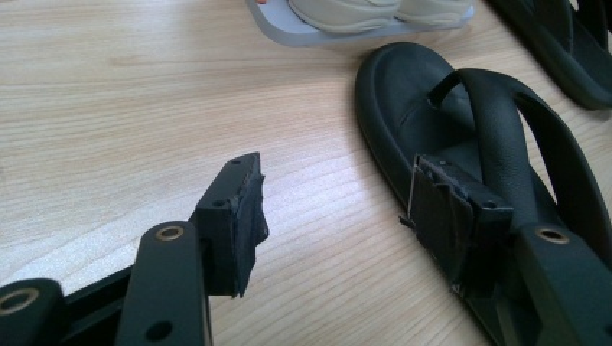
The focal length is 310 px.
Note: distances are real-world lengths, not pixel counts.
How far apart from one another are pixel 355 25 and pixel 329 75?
1.54 inches

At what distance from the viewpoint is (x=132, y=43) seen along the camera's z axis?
190 millimetres

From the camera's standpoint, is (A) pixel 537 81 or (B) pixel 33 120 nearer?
(B) pixel 33 120

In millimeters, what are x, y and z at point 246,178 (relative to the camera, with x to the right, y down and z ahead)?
(-17, 1, 88)

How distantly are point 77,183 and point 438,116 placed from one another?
0.226 metres

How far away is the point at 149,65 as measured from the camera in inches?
7.38

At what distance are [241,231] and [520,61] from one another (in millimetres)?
382

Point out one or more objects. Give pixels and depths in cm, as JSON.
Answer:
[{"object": "pale wooden counter", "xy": [130, 92], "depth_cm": 17.6}, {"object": "black flip-flop", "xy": [403, 108], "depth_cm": 21.9}]

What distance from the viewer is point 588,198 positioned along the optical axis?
0.660ft

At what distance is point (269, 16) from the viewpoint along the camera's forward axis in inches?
8.81

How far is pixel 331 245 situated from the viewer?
0.578 ft

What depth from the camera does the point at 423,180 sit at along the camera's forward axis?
9.7cm

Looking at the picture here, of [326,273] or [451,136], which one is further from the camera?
[451,136]

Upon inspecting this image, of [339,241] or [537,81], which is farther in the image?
[537,81]

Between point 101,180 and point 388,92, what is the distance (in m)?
0.181

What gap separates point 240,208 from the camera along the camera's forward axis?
3.11 inches

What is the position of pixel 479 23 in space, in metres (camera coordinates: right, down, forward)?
(0.192, -0.165, 0.343)

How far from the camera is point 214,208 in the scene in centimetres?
7.2
